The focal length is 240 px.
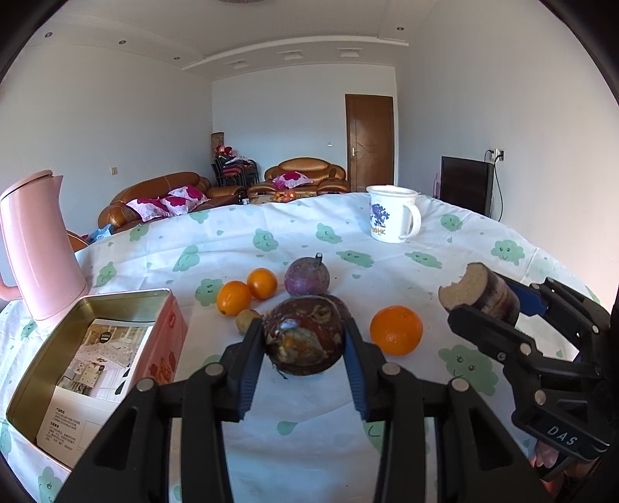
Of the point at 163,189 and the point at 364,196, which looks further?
the point at 163,189

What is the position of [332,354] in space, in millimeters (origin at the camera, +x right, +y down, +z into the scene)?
(13, 39, 98)

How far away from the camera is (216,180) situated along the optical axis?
4.047m

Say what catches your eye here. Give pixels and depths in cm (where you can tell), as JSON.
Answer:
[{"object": "open tin", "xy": [97, 310]}, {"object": "tablecloth", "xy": [310, 391], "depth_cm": 16.1}, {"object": "purple fruit", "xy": [306, 277], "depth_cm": 24.8}]

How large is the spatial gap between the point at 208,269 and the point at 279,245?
0.440 feet

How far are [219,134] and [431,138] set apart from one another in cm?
377.0

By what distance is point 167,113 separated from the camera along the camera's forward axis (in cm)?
265.1

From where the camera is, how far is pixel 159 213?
6.714 feet

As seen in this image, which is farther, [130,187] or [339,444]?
[130,187]

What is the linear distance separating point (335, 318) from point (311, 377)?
9.5 centimetres

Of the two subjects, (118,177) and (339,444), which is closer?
(339,444)

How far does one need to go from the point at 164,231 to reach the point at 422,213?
21.90 inches

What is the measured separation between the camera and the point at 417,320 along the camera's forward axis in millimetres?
182

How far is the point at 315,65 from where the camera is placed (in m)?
3.230

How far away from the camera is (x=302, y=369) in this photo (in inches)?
3.85

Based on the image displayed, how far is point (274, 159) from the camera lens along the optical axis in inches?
161.67

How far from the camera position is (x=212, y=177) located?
4.070 m

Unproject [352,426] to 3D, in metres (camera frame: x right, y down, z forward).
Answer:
(0.033, 0.110, 0.131)
